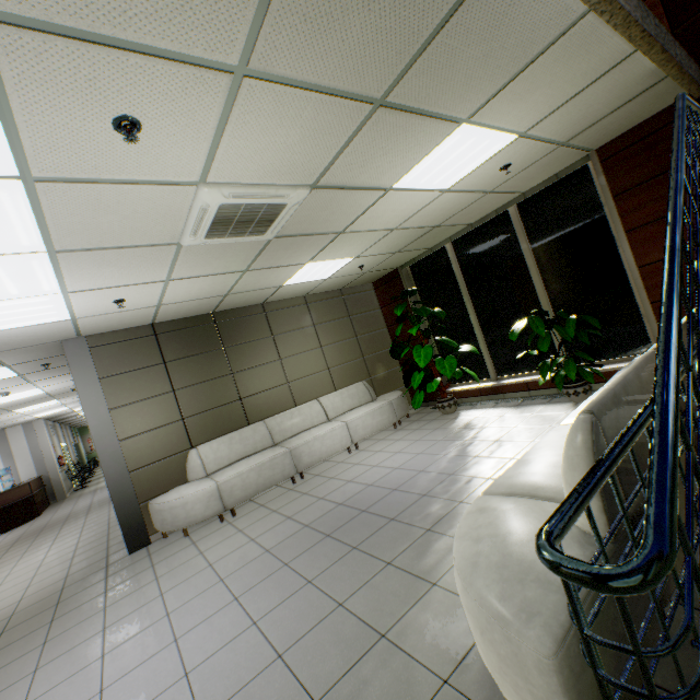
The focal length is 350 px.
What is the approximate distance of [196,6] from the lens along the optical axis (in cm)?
146

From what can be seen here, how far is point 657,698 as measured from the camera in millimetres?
875

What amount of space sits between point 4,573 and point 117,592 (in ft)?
14.3

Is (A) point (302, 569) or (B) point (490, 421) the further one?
(B) point (490, 421)

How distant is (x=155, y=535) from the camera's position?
17.4 feet

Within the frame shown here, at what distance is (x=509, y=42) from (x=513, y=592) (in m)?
3.08

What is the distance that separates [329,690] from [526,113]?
4555 mm

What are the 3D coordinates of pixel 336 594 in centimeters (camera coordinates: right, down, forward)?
(-11, 188, 270)

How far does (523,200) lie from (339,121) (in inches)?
176

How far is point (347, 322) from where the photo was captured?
8.12 meters

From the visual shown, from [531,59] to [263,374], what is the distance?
228 inches

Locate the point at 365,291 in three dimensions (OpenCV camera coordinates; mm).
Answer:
(391, -1442, 8625)

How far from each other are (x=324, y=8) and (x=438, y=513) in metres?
3.75

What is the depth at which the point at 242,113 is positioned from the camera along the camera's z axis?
6.89 feet

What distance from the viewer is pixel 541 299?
5.85 metres

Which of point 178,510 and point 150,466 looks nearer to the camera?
point 178,510

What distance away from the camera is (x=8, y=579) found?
5.88 meters

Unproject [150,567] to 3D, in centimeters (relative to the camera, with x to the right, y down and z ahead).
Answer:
(-251, 273, 440)

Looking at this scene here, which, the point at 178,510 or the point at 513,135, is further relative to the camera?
the point at 178,510

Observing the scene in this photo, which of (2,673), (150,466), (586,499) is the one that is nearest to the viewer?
(586,499)

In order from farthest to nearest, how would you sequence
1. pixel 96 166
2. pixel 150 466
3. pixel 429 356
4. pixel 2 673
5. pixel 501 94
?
1. pixel 429 356
2. pixel 150 466
3. pixel 2 673
4. pixel 501 94
5. pixel 96 166

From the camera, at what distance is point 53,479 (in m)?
13.7

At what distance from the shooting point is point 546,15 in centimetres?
214
